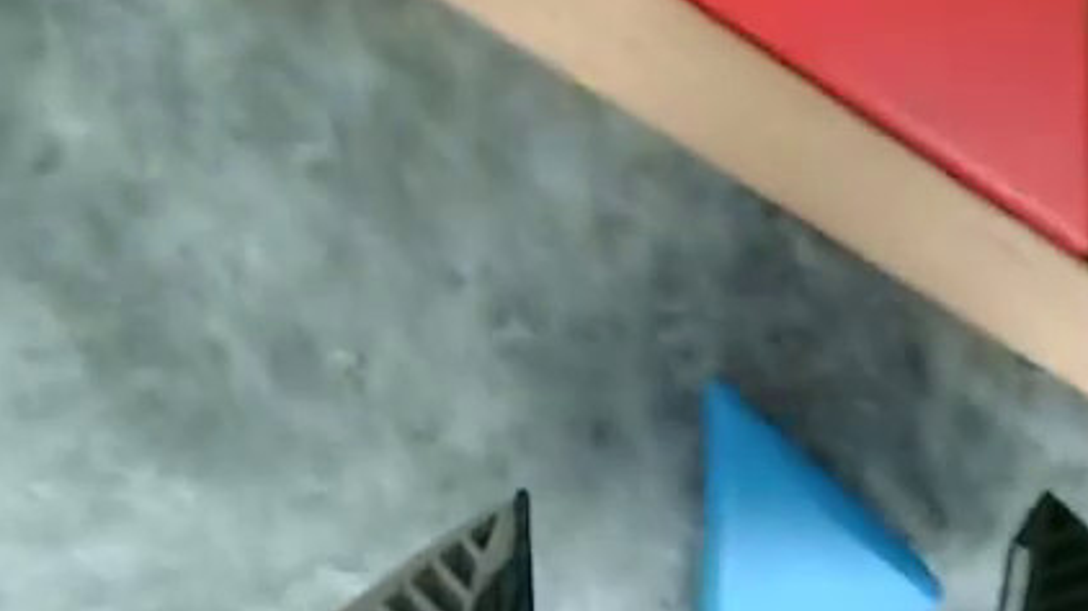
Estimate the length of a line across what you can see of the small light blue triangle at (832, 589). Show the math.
Physical size ≈ 2.5 cm
Endpoints: (697, 589), (939, 589)
Size in pixels = 939 - 697 = 242 px
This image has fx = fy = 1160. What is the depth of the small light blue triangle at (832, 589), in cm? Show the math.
Distance = focal length * physical size / size in pixels = 1160 * 2.5 / 242 = 12.0 cm
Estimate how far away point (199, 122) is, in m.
0.100
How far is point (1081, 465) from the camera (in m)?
0.121
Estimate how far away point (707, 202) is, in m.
0.106
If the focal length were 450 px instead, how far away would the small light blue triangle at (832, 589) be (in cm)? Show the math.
Distance = focal length * physical size / size in pixels = 450 * 2.5 / 242 = 4.6 cm
